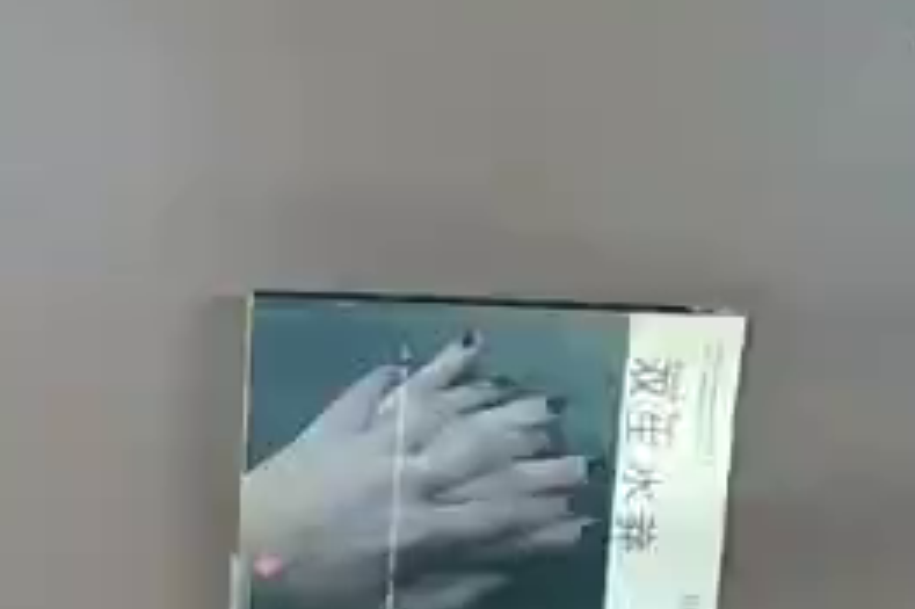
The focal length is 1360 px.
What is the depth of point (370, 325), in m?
0.56
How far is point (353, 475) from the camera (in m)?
0.57
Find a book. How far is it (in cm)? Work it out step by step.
Pixel: (492, 488)
Opposite edges: (242, 479), (725, 506)
Size in the image = sqrt((725 - 242)**2 + (506 - 479)**2) = 484 px
Real size ~ 20.9 cm
Depth = focal length * real size / size in the image = 1360 * 20.9 / 484 = 58.7 cm
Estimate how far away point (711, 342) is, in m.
0.57
